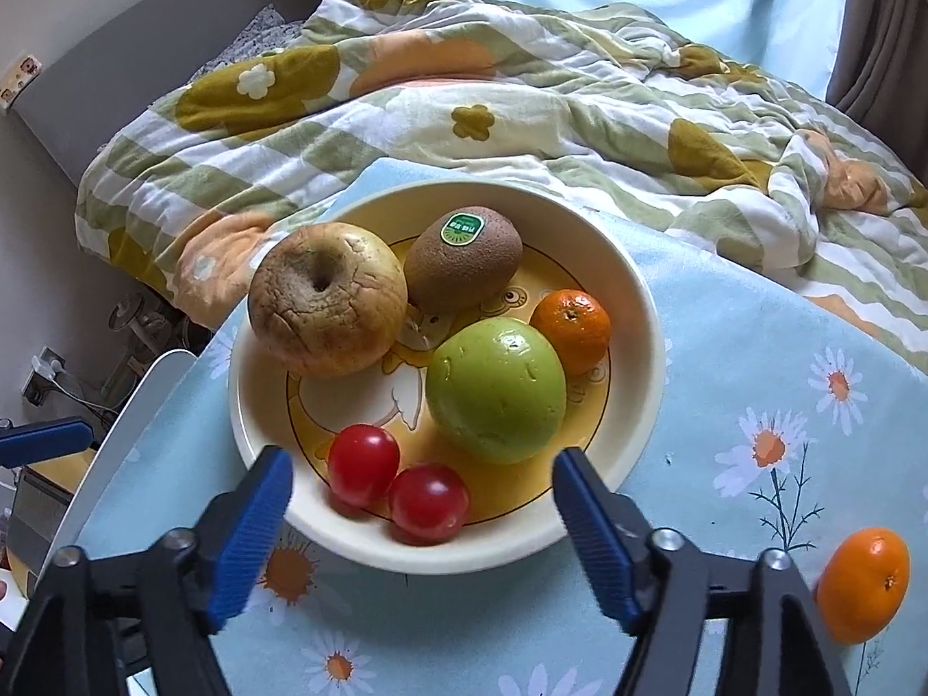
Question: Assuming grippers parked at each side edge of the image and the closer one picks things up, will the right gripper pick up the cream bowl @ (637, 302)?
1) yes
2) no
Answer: 1

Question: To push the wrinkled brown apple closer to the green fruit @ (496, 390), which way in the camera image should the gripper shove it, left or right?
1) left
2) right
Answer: 2

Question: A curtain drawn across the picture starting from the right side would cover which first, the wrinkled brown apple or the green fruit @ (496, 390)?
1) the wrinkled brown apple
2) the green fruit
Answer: 2

